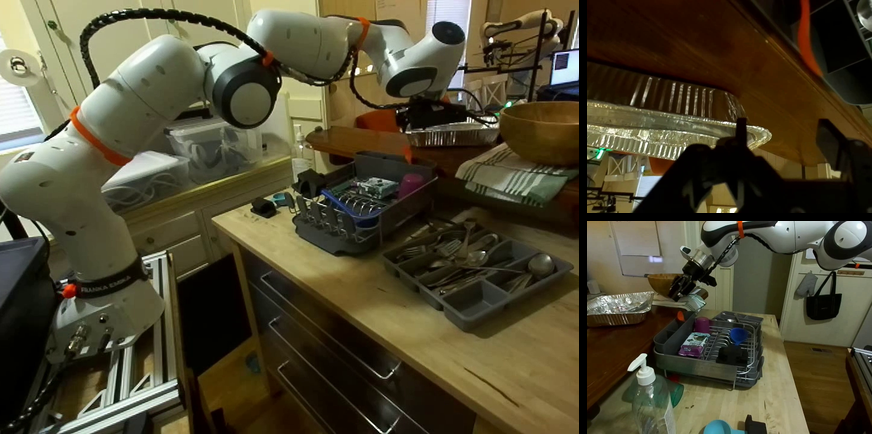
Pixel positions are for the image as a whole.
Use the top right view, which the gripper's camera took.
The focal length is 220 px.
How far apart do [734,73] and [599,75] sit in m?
0.152

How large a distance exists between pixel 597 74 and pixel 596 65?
17mm

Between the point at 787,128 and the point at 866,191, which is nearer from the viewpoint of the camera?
the point at 866,191

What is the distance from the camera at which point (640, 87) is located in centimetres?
25.2

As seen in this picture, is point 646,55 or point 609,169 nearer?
point 646,55

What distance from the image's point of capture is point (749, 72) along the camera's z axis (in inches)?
10.65

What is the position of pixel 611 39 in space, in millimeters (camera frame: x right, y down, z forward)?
(-121, -70, 233)

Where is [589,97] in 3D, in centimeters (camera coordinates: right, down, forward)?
(-13.4, -0.8, 21.8)

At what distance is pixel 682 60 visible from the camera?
25.8 centimetres

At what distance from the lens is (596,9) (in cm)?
20.2

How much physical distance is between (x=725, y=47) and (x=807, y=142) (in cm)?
37.3

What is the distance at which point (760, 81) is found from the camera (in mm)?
287

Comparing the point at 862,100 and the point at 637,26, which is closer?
the point at 637,26

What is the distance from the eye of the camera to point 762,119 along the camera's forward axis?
1.330ft

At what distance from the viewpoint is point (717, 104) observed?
271mm

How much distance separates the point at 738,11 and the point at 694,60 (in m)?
0.087

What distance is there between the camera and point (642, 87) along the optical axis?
0.828 ft
